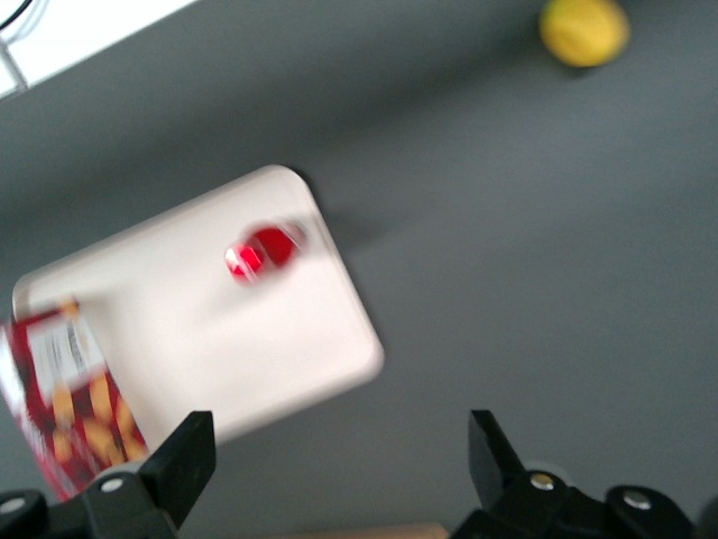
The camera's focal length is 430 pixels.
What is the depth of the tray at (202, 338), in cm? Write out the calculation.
Physical span ≈ 27.6 cm
Opposite edges: (149, 222), (244, 431)
Apparent span = √((244 − 149)² + (431 − 222)²) = 230 px
Depth = focal length × physical span / apparent span = 430 × 27.6 / 230 = 51.6 cm
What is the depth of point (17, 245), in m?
0.491
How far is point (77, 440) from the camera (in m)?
0.480
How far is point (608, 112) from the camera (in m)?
0.485
